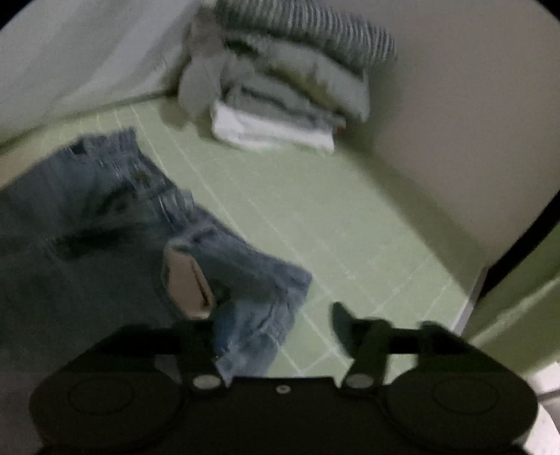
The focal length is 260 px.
Are the camera and point column 492, row 329 separated by more than 100 mm? Reply YES or NO.
Answer: YES
Distance of the tan label from the lens, in mm?
Answer: 185
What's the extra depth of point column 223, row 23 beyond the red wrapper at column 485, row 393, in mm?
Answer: not visible
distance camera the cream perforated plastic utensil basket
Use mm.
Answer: not in view
Is point column 399, row 301 located more distant from the camera compared to point column 71, row 236? Reply YES or NO.
Answer: YES
